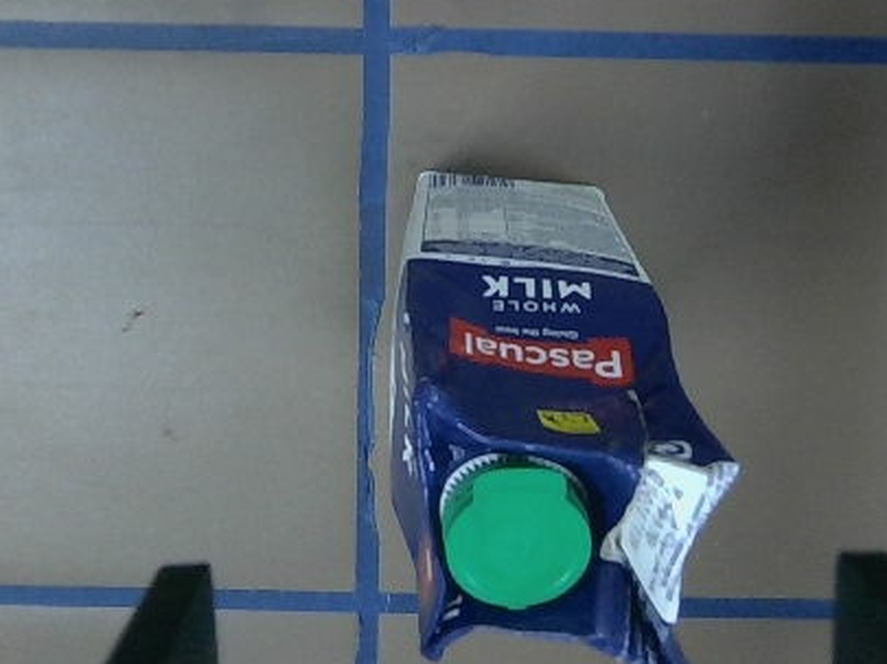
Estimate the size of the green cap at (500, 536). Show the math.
Real size: about 3.0 cm
Endpoints: (446, 543), (589, 527)
Apparent size = sqrt((589 - 446)^2 + (543 - 527)^2) = 144 px
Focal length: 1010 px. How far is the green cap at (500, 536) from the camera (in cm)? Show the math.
Depth = focal length * real size / apparent size = 1010 * 3.0 / 144 = 21.0 cm
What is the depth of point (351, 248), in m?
0.397
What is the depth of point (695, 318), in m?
0.406
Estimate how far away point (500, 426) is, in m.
0.210
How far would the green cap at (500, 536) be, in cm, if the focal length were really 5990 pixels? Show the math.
Depth = focal length * real size / apparent size = 5990 * 3.0 / 144 = 124.8 cm
